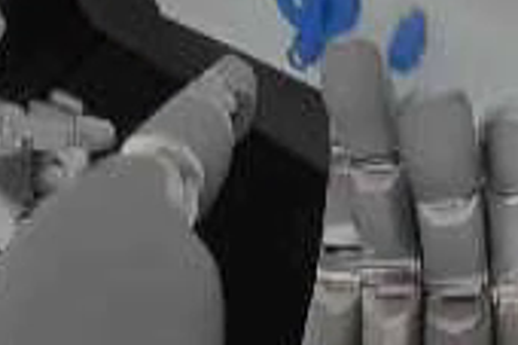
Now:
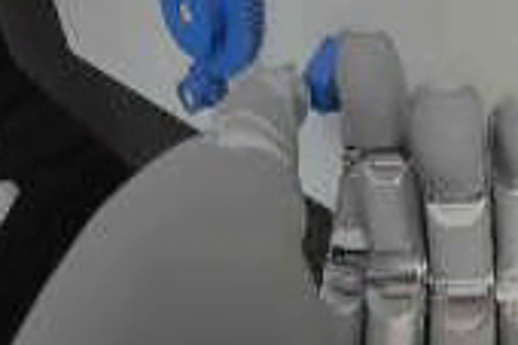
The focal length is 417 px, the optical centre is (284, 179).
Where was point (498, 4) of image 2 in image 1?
out of view
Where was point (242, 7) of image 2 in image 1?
out of view
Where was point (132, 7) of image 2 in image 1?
out of view
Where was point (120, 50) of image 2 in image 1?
[221, 18]
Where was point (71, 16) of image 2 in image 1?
out of view
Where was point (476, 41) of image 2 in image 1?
out of view
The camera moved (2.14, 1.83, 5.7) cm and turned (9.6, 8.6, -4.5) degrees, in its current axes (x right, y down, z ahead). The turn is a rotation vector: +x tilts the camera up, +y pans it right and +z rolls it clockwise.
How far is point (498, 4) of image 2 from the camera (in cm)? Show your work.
Match in image 1: out of view, so can't triangulate
Estimated depth ~ 10.8 cm
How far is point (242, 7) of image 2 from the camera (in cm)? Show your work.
Match in image 1: out of view, so can't triangulate
Estimated depth ~ 16.1 cm
